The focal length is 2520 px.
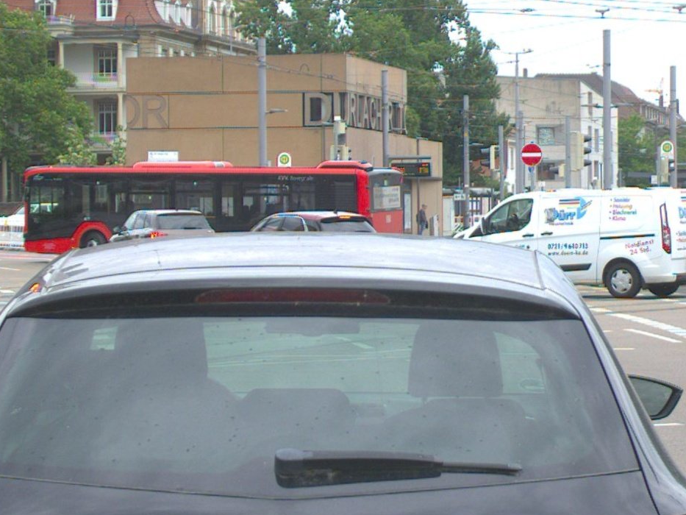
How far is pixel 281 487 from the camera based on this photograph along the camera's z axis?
432 cm

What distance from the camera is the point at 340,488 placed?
4.32 metres

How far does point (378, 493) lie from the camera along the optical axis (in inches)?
170

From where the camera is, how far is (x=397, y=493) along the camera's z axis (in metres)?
4.33

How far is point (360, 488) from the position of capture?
433 centimetres

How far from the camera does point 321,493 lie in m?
4.27

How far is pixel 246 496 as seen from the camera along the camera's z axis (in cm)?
434

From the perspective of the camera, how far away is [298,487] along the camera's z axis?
14.0 feet
